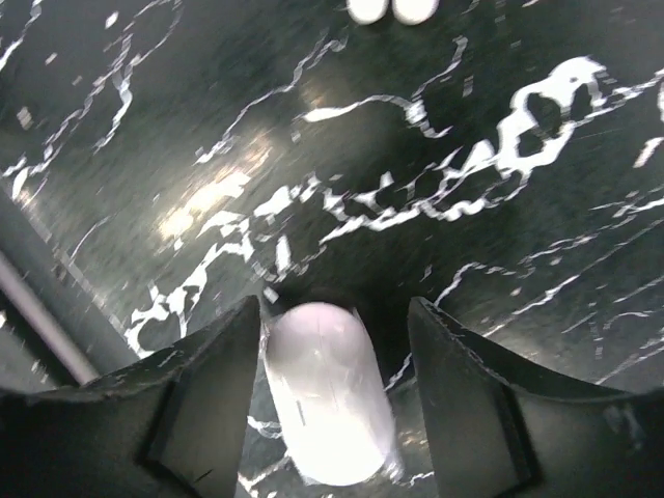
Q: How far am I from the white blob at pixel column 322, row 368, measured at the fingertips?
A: I'd put it at 1.0 inches.
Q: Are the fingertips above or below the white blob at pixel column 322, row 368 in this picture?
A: The fingertips appear above the white blob at pixel column 322, row 368 in the picture.
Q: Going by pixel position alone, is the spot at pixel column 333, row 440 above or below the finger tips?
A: The spot at pixel column 333, row 440 appears below the finger tips in the image.
